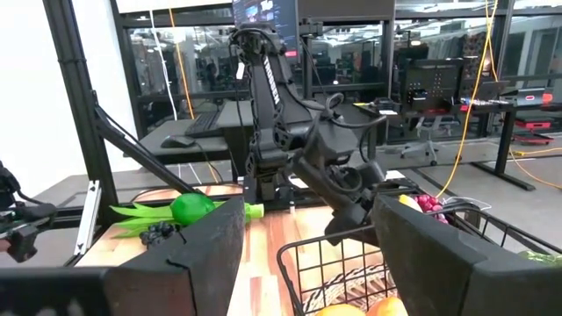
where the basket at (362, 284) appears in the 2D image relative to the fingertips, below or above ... below
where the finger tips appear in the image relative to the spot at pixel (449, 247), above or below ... above
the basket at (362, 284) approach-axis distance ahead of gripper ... 23.8 centimeters
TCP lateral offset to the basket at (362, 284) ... 10.3 centimeters to the right
